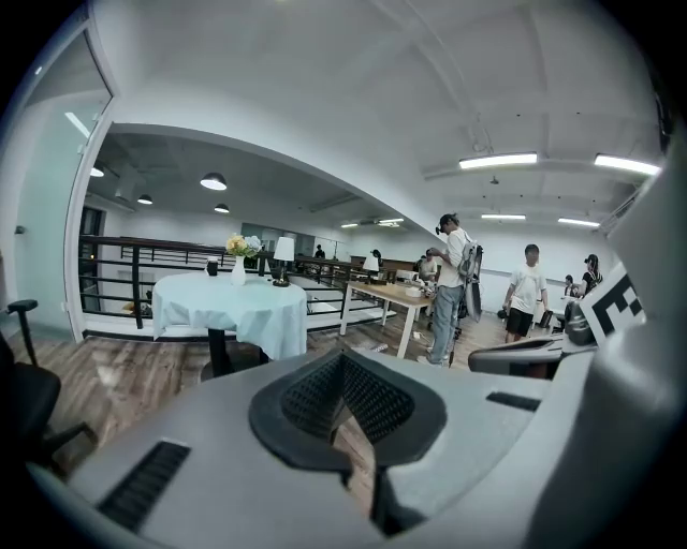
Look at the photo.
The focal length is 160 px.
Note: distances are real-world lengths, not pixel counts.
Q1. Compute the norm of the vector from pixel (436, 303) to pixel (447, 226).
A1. That's roughly 0.89 m.

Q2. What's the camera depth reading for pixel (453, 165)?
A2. It's about 2.90 m away.

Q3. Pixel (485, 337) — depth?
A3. Looks like 2.38 m.

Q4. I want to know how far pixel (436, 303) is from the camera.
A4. The depth is 1.64 m.

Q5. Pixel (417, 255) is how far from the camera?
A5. Pixel (417, 255) sits about 6.05 m away.

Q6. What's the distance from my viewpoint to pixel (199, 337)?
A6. It's about 1.30 m away.

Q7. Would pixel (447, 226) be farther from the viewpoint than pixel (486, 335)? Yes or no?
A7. no

